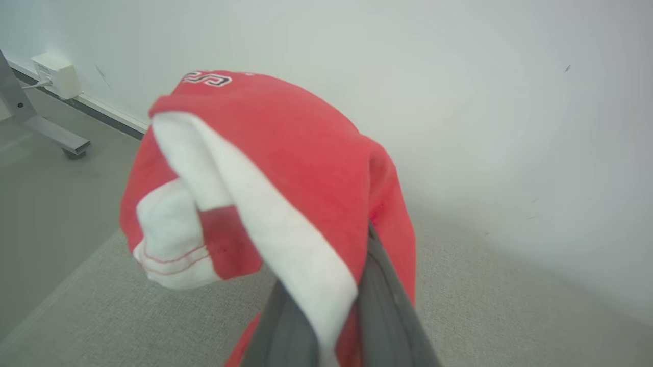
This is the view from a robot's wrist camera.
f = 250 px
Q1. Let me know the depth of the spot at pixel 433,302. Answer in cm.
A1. 28.9cm

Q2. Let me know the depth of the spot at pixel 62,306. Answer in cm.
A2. 19.1cm

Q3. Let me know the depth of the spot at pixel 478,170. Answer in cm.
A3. 45.0cm

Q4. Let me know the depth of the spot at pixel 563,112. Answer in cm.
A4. 35.7cm

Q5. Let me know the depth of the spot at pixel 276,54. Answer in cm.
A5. 41.1cm

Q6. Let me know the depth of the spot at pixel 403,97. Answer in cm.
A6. 40.4cm

